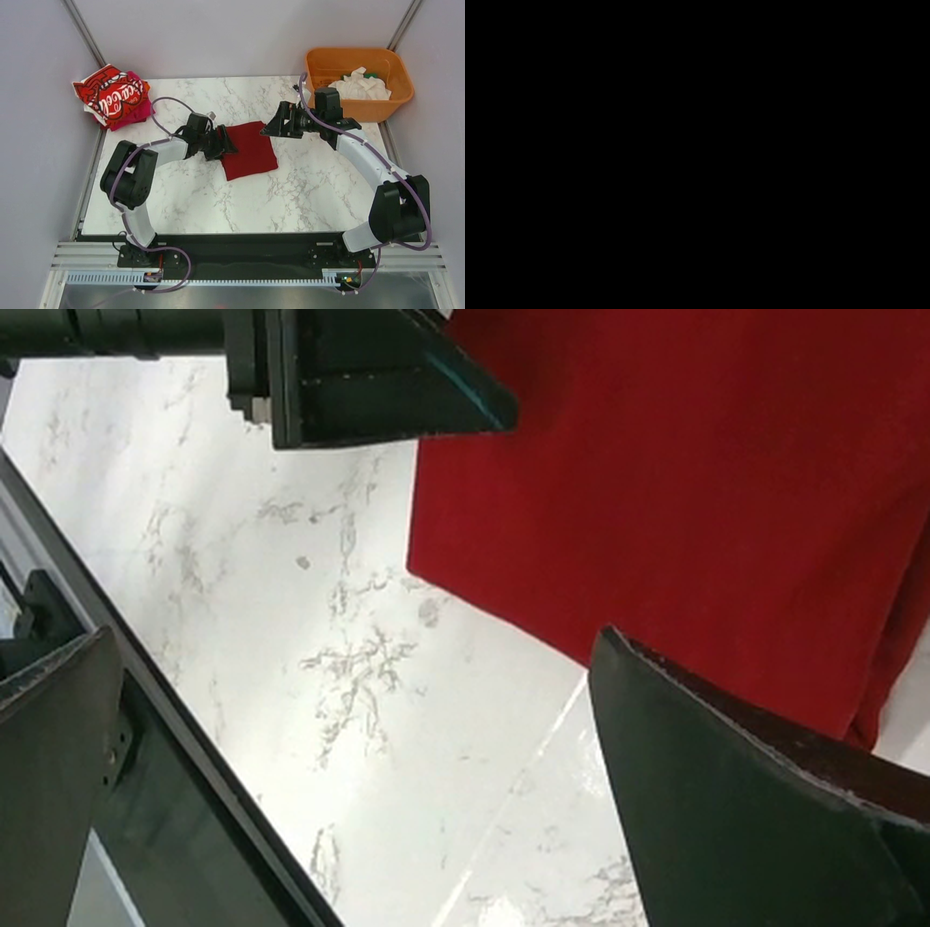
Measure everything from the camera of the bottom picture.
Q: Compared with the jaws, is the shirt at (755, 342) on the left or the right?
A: right
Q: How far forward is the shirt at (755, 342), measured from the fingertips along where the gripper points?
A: Looks like 0.144 m.
